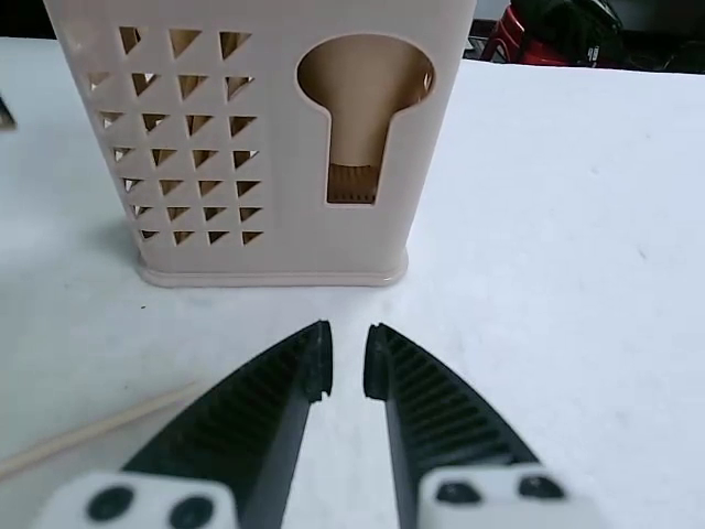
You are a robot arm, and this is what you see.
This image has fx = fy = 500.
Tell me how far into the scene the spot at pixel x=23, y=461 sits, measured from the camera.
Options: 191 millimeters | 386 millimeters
191 millimeters
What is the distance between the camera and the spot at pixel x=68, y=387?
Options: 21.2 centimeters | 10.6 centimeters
21.2 centimeters
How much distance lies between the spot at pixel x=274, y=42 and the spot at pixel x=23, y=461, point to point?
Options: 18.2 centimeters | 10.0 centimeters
18.2 centimeters
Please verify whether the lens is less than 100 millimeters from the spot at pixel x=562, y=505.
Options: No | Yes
Yes
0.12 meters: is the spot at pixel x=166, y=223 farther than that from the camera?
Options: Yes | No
Yes
